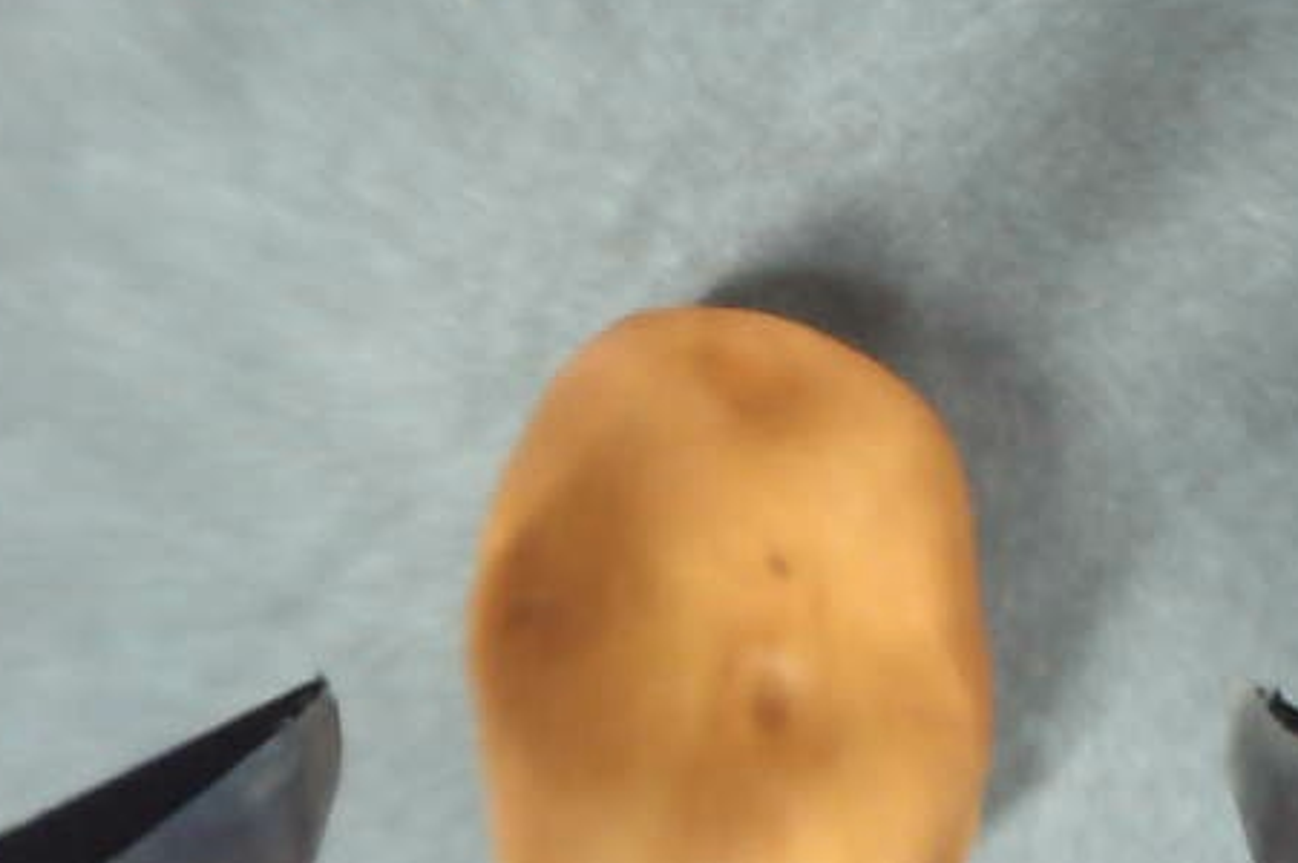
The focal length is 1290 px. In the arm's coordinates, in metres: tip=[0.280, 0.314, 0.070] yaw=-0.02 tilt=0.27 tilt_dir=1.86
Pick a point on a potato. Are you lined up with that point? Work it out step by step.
Potato: at (732, 686)
Spot straight below the gripper: (809, 710)
Offset right in the picture ≈ -0.008 m
Offset up in the picture ≈ 0.002 m
Picture right, in the arm's axes = (cos(yaw), sin(yaw)) = (cos(-0.02), sin(-0.02)) = (1.000, -0.020)
Picture up, in the arm's axes = (-sin(yaw), cos(yaw)) = (0.020, 1.000)
Move = offset right × picture right + offset up × picture up = -0.008 × (1.000, -0.020) + 0.002 × (0.020, 1.000) = (-0.008, 0.002) m
New position = tip + move = (0.280, 0.314) + (-0.008, 0.002) = (0.272, 0.316) m
Distance to move = √((-0.008)² + 0.002²) = 0.008 m
Lined up (within 0.02 m)? 0.008 < 0.02, so yes
